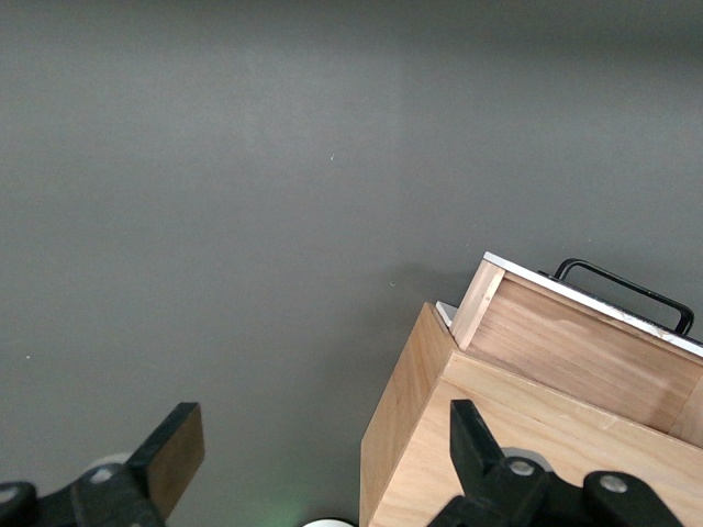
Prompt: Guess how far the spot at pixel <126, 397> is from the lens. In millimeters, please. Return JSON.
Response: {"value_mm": 690}

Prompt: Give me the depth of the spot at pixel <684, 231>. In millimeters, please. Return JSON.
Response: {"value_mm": 616}

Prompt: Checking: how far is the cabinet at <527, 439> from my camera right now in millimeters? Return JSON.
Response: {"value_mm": 453}

